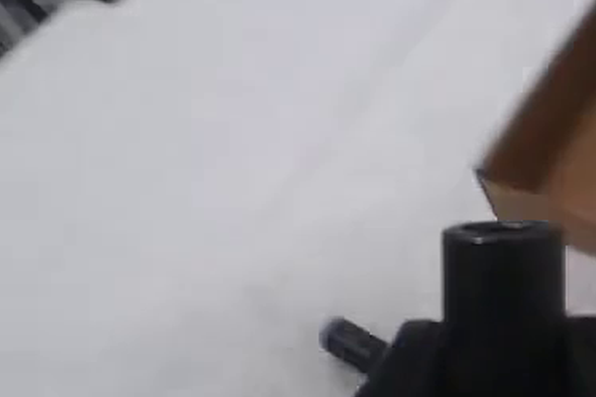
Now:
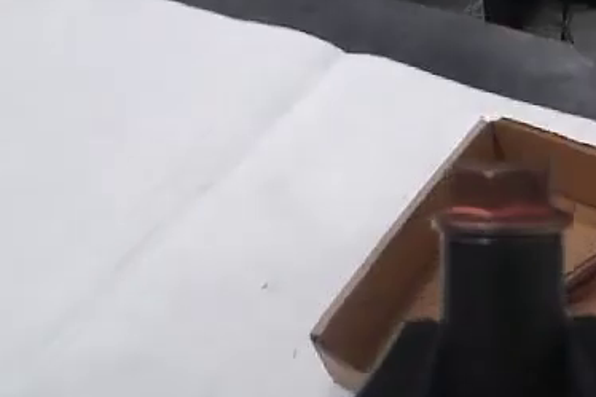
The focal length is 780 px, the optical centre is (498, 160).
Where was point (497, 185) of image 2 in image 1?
moved
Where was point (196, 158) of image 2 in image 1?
[356, 71]
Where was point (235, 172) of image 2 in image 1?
[389, 77]
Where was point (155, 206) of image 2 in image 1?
[327, 109]
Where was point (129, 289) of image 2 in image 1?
[316, 170]
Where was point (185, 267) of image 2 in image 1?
[359, 148]
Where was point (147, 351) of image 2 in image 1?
[337, 211]
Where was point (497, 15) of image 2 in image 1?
out of view
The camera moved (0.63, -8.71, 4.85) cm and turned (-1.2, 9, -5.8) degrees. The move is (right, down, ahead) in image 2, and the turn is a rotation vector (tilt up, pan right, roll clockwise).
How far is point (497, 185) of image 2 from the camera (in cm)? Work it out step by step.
In image 1: it moved, so can't triangulate
Depth by eye ≈ 12.1 cm
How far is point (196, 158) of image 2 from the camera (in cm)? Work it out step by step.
In image 1: (356, 71)
Lens distortion: small
Without the rotation = (356, 71) rotated by (1.2, -9, 5.8) degrees = (235, 29)
Parallax in y = 29 − 158 = -129 px
Pixels from centre = 29 − 160 = -131 px
Depth = (focal length × move down − pixels from centre × move ahead) / parallax = (780 × (-8.71) − (-131) × 4.85) / (-129) = (-6793.8 − (-635.35)) / (-129) = -6158.45 / (-129) = 47.7 cm
